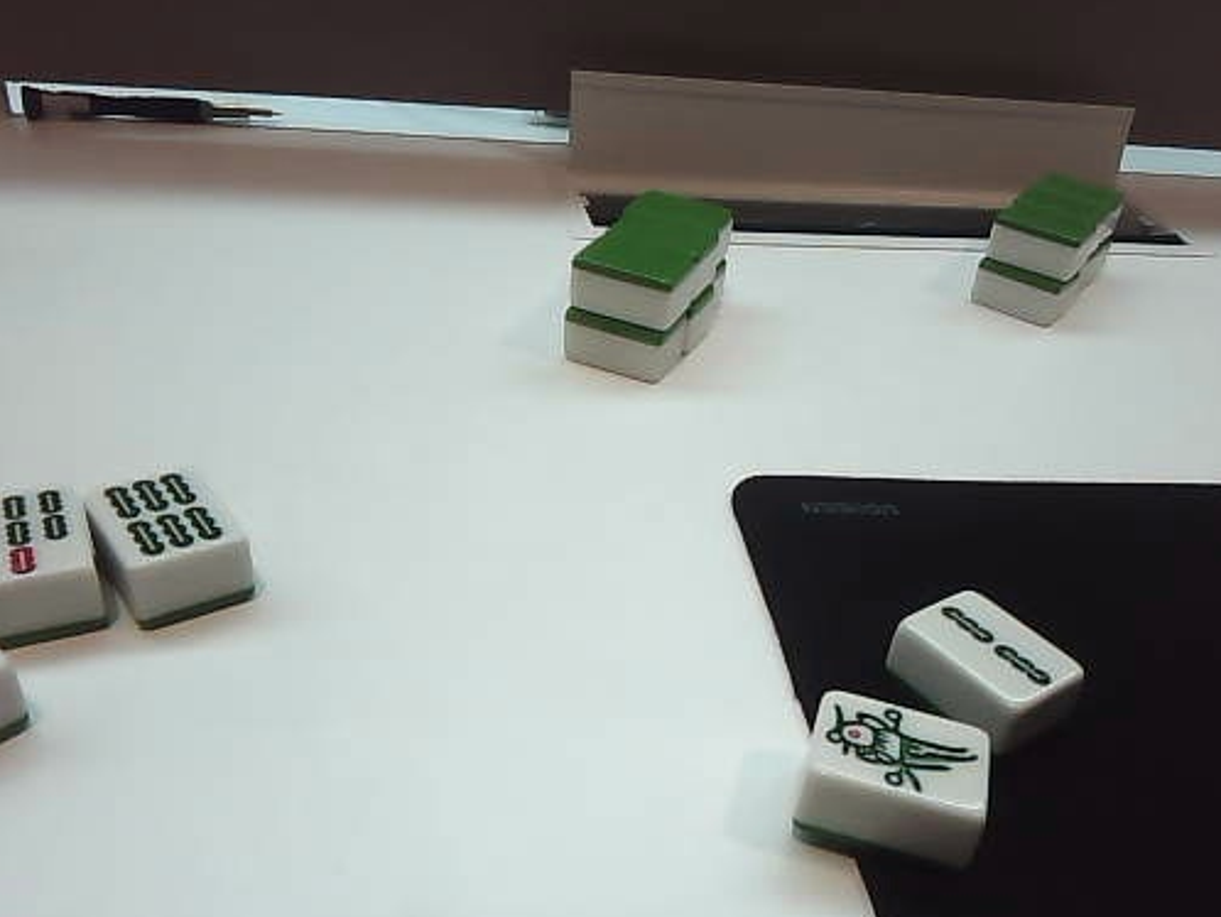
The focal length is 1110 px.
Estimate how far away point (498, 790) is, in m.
0.279
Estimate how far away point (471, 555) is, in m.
0.358
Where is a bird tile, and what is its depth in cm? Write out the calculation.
Position in the image: (893, 778)
Endpoints: (806, 762), (988, 802)
Apparent size = sqrt((988 - 806)^2 + (802 - 762)^2) = 186 px
Physical size ≈ 4.3 cm
Distance = focal length * physical size / apparent size = 1110 * 4.3 / 186 = 25.7 cm
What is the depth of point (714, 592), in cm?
35.7
